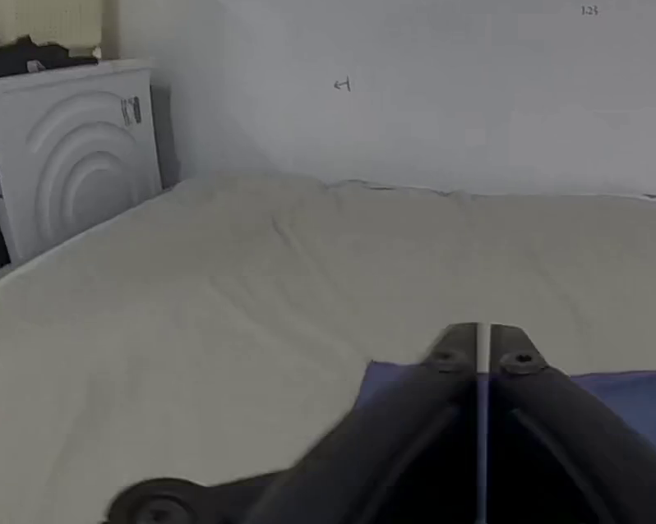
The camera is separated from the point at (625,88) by 89.2 centimetres.
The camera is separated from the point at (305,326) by 64.6 centimetres.
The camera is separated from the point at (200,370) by 58.1 centimetres.
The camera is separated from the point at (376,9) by 106.4 centimetres.
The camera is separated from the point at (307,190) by 117.6 centimetres.
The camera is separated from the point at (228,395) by 54.0 centimetres.
